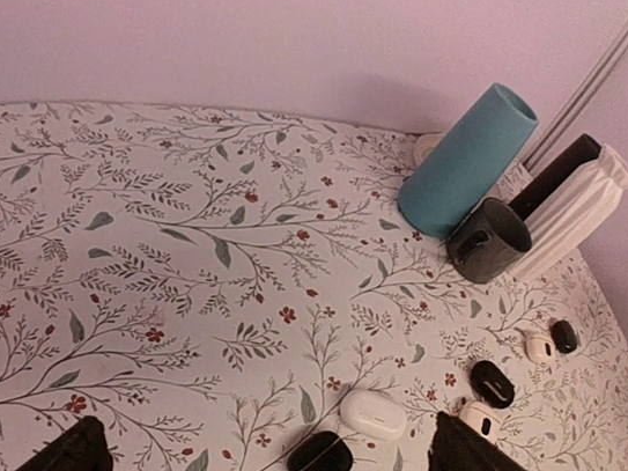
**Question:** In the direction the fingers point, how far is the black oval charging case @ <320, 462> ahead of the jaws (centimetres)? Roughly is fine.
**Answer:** around 11 cm

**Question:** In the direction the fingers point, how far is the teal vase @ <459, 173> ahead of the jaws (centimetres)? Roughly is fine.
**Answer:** around 36 cm

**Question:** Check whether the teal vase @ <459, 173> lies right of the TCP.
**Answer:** yep

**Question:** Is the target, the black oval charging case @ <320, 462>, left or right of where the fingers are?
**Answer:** right

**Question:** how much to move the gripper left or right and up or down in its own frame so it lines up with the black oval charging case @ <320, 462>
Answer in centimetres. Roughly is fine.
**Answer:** right by 4 cm, then down by 19 cm

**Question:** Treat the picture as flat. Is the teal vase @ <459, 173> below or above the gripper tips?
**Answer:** above

